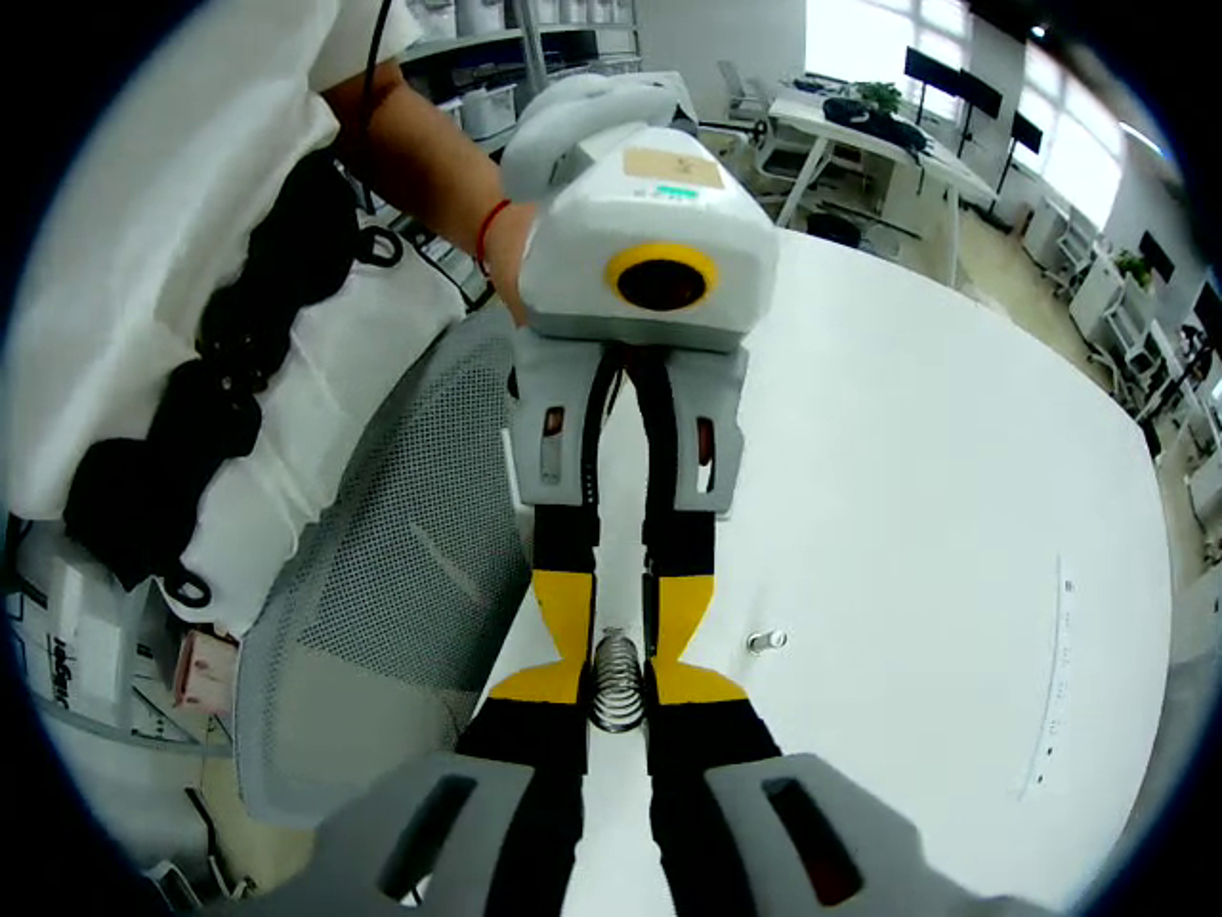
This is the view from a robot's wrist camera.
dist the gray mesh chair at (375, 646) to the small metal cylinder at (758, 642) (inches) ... 11
